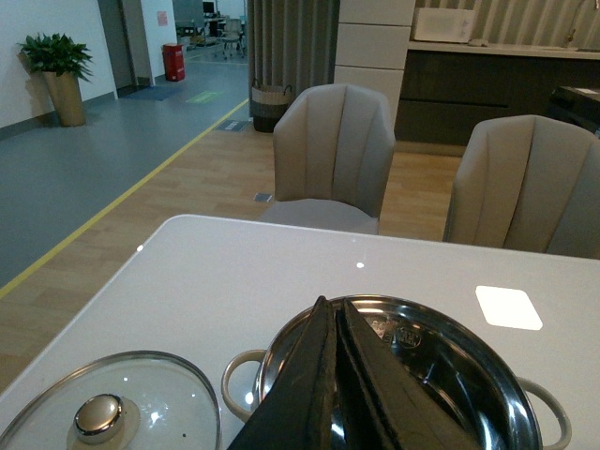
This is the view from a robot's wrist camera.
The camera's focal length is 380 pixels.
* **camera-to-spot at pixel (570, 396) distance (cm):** 48.8
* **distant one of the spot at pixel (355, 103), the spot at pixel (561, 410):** spot at pixel (355, 103)
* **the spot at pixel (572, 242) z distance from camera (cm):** 113.1
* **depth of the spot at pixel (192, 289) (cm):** 65.6
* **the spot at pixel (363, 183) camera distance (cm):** 148.9
